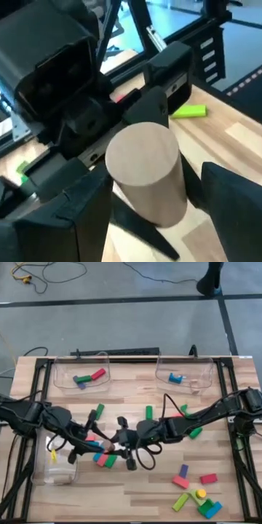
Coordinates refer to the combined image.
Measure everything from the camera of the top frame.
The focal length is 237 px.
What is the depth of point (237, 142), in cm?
40.4
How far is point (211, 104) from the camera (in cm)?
49.0
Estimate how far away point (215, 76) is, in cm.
79.1
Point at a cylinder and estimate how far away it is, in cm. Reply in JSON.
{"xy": [147, 174], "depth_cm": 8.8}
